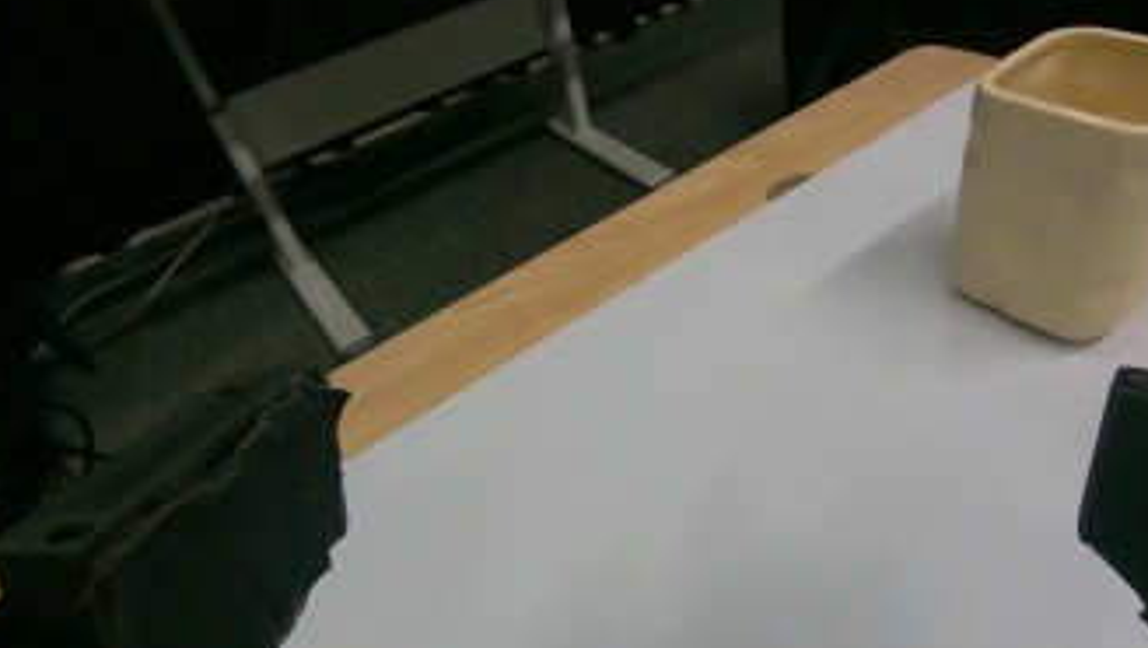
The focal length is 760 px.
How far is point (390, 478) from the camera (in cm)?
35.5
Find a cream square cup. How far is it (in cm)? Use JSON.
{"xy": [1090, 229], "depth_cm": 30.8}
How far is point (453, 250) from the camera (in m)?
1.686
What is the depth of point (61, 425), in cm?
144.5
